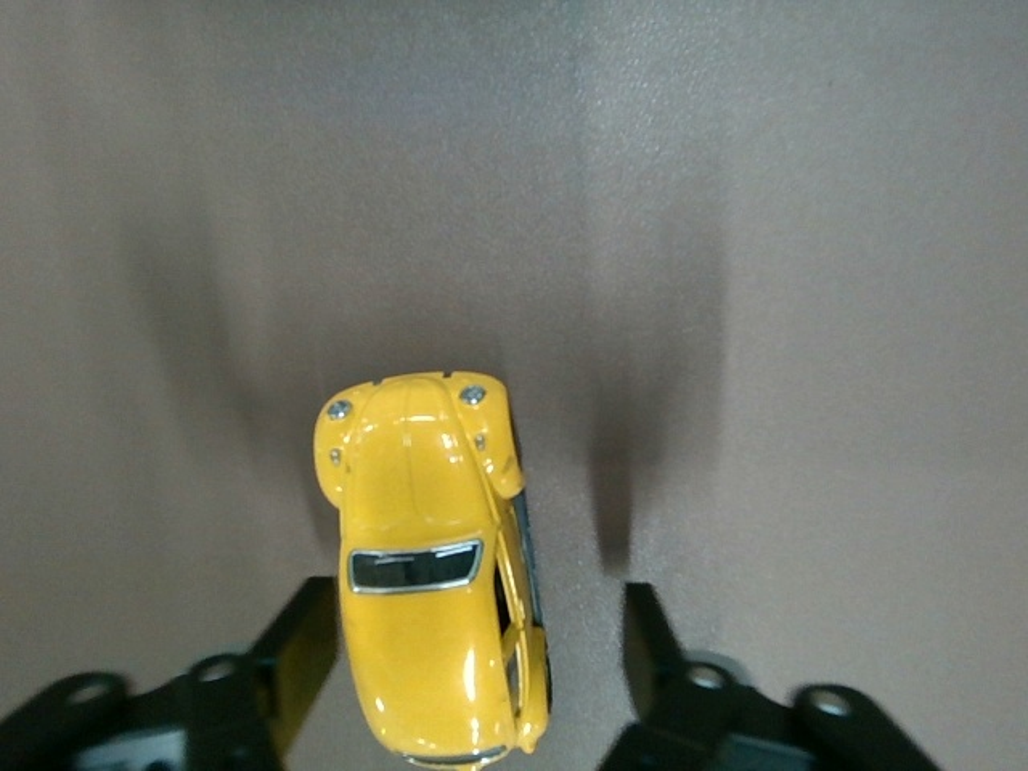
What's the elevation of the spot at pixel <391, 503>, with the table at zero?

Its height is 26 millimeters.

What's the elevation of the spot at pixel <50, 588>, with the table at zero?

Its height is 0 millimeters.

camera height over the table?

It's 153 millimeters up.

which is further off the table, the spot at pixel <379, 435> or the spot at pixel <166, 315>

It's the spot at pixel <379, 435>.

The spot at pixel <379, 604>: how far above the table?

It's 34 millimeters up.

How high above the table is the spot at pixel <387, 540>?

Its height is 28 millimeters.

